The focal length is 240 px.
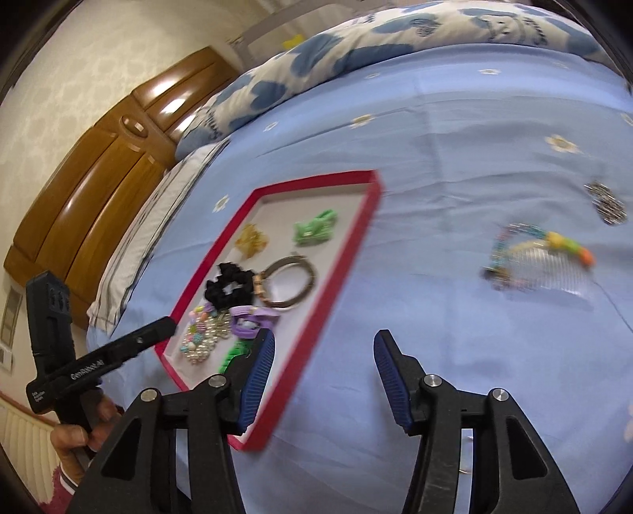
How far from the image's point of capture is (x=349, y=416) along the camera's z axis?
0.145 m

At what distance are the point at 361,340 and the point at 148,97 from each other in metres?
1.458

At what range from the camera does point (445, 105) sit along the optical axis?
282 mm

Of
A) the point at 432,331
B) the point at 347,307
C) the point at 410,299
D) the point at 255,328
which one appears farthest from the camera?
the point at 255,328

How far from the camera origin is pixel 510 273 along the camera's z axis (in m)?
0.141

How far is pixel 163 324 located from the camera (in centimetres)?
16.9

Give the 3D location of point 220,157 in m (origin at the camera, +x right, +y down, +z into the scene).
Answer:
(-0.335, -0.376, 0.692)

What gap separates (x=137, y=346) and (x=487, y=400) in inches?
8.63

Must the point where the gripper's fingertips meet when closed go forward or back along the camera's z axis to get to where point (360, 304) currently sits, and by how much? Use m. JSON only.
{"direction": "forward", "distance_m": 0.064}

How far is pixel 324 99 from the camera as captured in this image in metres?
0.531

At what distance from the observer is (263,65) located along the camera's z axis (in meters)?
0.705

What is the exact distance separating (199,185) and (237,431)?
745mm

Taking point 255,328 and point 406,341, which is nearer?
point 406,341

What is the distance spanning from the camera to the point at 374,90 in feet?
1.400

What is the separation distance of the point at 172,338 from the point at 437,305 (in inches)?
12.44

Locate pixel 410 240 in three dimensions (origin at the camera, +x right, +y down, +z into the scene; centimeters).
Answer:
(7.7, -2.7, 20.3)

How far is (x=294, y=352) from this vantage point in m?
0.167

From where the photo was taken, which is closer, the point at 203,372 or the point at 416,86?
the point at 203,372

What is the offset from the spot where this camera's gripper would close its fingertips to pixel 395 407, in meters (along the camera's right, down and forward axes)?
(0.026, 0.014, -0.050)

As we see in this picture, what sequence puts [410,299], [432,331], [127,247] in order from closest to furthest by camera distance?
1. [432,331]
2. [410,299]
3. [127,247]

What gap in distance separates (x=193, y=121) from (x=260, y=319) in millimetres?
1067

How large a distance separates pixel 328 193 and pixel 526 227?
22.8cm

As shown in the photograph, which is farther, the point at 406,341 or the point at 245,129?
the point at 245,129

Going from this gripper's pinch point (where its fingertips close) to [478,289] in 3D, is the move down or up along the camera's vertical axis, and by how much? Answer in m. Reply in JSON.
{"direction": "up", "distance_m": 0.024}

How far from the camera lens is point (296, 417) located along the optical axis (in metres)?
0.160

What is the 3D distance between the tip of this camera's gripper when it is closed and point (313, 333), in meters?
0.055

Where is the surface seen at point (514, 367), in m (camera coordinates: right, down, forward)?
(0.121, 0.060, 0.109)
